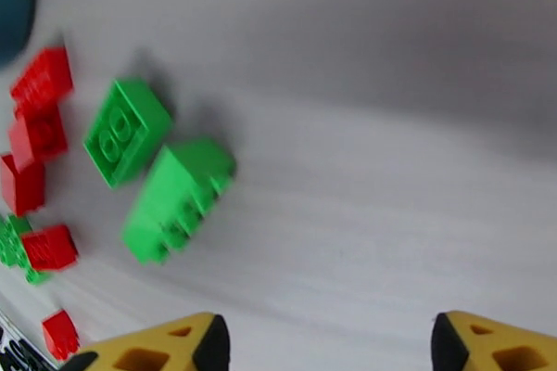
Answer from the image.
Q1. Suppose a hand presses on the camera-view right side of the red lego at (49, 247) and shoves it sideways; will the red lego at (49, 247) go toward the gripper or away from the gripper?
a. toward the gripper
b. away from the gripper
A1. b.

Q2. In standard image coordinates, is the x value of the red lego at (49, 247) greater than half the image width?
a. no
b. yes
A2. a.

